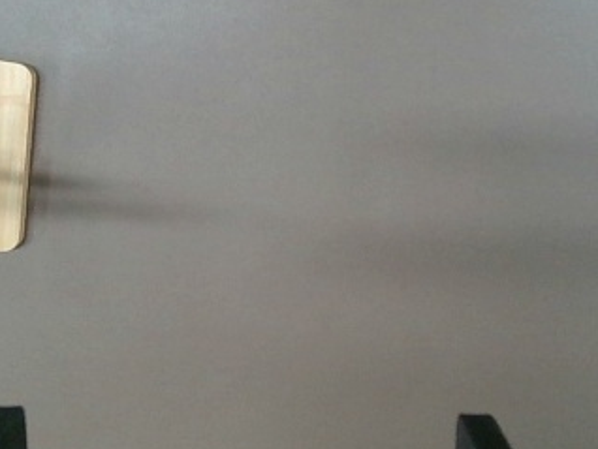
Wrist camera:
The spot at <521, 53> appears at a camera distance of 586 mm.
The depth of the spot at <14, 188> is 607 mm.
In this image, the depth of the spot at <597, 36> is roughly 583 mm.
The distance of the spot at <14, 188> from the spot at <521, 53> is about 435 mm.
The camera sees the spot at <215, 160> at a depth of 609 mm.
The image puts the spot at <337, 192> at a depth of 614 mm.
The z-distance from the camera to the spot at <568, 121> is 599 mm.
